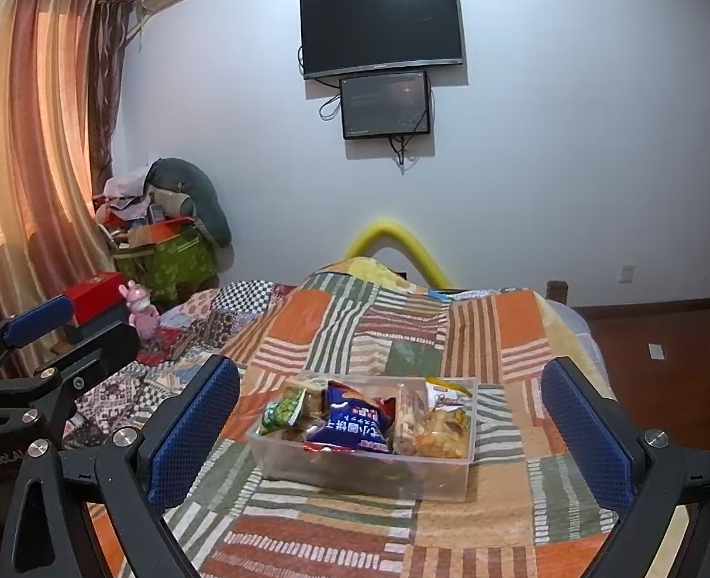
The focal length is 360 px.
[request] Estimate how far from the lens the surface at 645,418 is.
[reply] 0.94 m
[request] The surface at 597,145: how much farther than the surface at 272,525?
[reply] 0.97 m
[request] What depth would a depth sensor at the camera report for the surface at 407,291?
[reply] 1.01 m
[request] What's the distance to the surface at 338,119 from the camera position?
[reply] 1.55 m
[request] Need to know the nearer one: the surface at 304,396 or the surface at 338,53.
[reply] the surface at 304,396
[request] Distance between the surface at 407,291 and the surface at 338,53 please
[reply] 1.13 m
